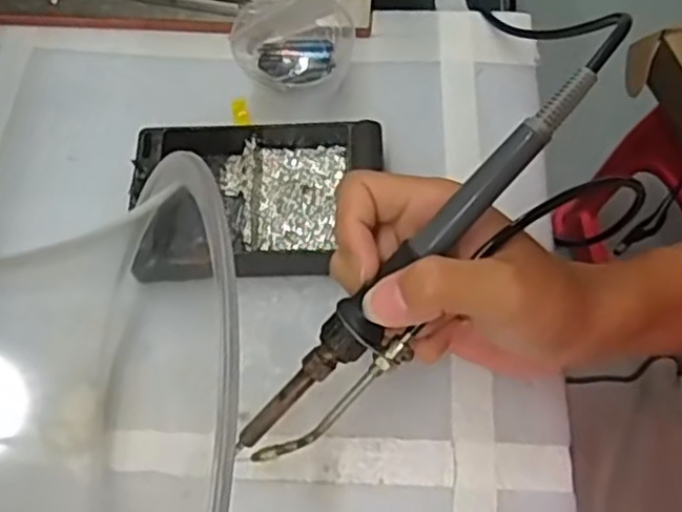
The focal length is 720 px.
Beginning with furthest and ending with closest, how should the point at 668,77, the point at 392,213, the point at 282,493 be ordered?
the point at 668,77
the point at 282,493
the point at 392,213

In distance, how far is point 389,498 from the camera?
0.330 meters

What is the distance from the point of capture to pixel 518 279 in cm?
27.6

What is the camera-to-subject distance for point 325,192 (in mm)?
377

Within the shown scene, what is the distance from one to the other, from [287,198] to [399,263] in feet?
0.356

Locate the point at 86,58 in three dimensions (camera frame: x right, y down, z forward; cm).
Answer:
(-15.3, -12.0, 42.6)

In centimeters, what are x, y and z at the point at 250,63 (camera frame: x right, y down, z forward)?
(-5.0, -10.8, 39.3)

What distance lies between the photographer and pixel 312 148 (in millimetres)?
388

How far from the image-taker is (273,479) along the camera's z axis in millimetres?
334

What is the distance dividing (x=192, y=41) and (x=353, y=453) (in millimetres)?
253

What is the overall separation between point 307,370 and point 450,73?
0.206 meters

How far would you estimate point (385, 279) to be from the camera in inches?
11.01

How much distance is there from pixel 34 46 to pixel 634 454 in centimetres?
42.5

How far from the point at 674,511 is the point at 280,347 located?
0.781 ft

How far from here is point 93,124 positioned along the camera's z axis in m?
0.412

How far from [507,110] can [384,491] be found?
215 millimetres

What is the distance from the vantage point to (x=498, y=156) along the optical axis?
0.277 metres

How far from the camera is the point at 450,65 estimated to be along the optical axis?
414mm

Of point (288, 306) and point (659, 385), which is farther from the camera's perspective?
point (659, 385)

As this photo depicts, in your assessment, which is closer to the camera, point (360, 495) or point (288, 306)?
point (360, 495)

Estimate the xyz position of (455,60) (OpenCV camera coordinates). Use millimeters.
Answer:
(68, -116, 415)

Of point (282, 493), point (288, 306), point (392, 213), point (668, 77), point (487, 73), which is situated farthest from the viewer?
point (668, 77)

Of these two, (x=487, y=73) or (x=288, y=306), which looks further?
(x=487, y=73)
